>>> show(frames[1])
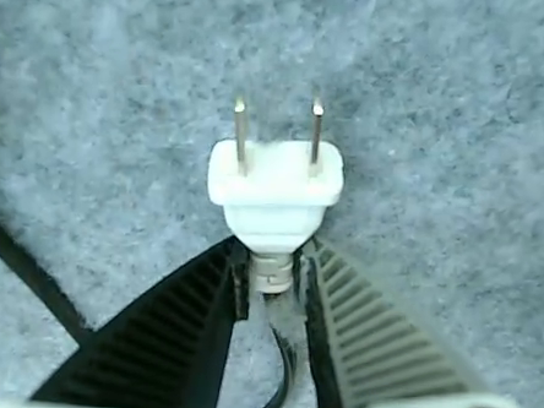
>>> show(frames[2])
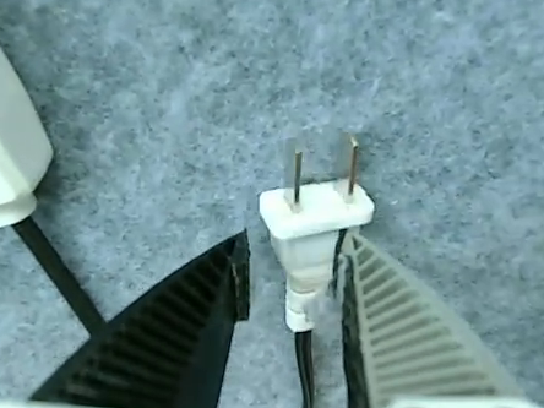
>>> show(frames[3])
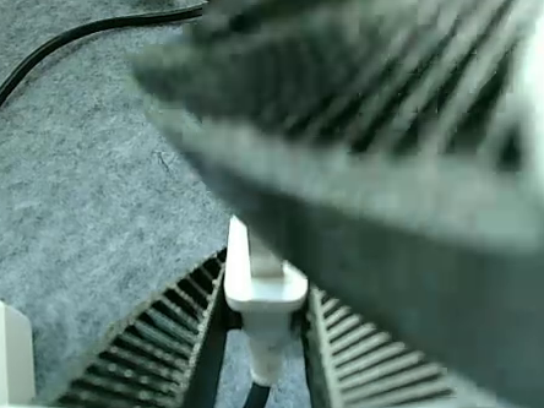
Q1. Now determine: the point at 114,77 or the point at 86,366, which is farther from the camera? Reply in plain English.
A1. The point at 114,77 is the farther one.

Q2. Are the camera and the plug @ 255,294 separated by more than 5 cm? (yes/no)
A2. yes

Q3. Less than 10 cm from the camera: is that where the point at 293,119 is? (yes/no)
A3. yes

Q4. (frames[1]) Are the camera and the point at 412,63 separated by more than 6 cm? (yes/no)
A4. yes

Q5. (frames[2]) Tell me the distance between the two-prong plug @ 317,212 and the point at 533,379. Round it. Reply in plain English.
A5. ~8 cm

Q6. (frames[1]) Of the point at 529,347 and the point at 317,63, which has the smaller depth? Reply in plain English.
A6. The point at 317,63 is nearer.

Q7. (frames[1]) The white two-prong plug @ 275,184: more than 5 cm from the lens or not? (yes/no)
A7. yes

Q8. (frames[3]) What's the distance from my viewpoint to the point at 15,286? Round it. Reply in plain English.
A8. It's roughly 19 cm from the lens.

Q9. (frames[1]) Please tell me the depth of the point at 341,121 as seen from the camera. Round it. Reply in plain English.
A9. About 10 cm.

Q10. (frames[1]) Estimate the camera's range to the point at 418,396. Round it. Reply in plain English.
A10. Roughly 8 cm.

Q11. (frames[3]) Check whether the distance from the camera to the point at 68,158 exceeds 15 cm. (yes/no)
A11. yes

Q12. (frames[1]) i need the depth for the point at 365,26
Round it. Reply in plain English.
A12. Somewhere near 9 cm.

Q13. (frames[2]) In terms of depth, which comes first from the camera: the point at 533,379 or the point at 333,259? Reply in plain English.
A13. The point at 333,259, it seems.

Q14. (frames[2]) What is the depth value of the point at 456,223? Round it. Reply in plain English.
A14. Its depth is about 12 cm.

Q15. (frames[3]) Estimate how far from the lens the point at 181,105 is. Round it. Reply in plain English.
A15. It's 7 cm away.

